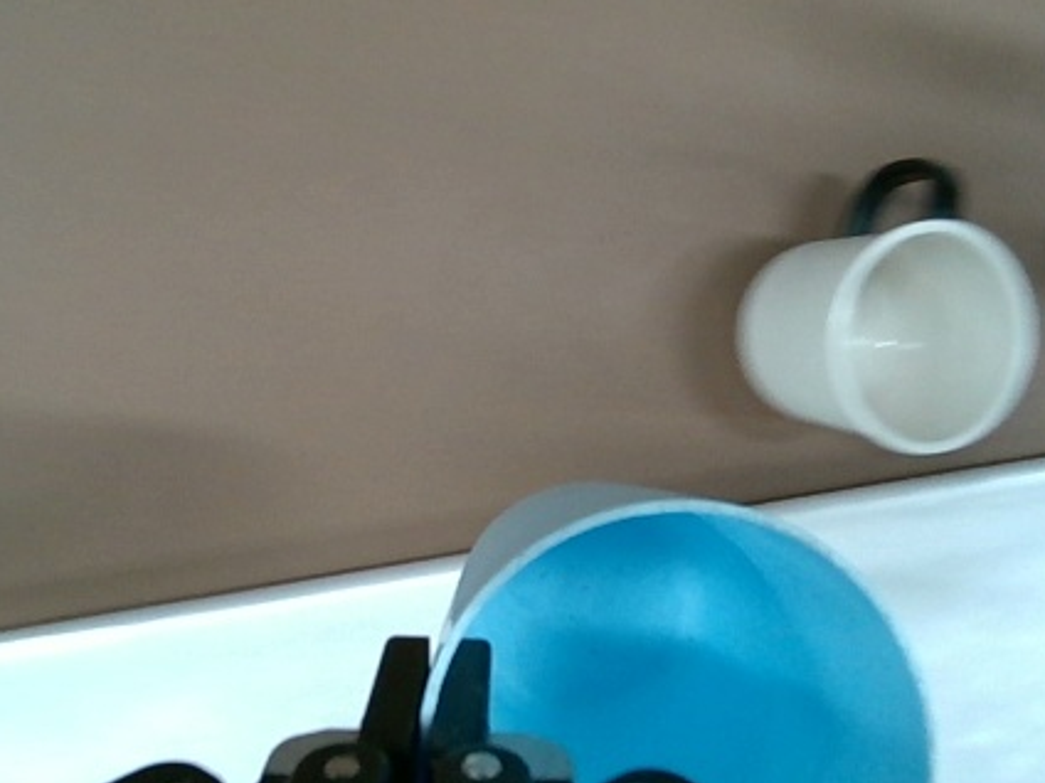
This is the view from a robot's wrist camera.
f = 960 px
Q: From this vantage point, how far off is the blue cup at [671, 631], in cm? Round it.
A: About 20 cm.
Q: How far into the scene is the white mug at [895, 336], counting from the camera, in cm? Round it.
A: About 45 cm.
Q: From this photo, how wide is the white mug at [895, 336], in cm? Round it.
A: About 11 cm.
